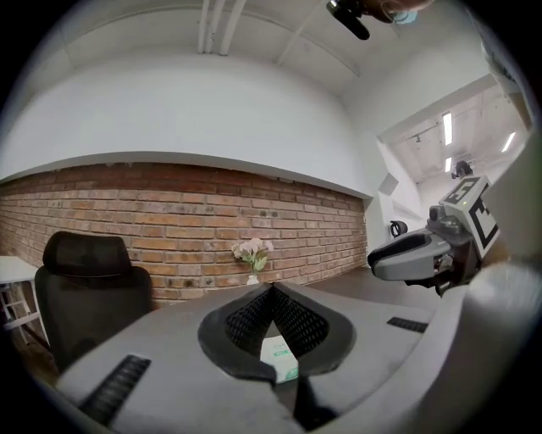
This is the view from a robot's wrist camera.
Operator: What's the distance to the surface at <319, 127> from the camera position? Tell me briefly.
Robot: The camera sees the surface at <319, 127> at a depth of 38 in.
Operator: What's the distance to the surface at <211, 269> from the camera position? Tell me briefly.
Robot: The camera sees the surface at <211, 269> at a depth of 22 in.
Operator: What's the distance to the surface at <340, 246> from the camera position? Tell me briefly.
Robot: The camera sees the surface at <340, 246> at a depth of 37 in.
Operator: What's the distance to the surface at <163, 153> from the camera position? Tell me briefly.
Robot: The camera sees the surface at <163, 153> at a depth of 17 in.
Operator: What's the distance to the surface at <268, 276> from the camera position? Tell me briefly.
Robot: The camera sees the surface at <268, 276> at a depth of 26 in.
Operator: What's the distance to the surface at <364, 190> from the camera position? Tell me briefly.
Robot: The camera sees the surface at <364, 190> at a depth of 42 in.
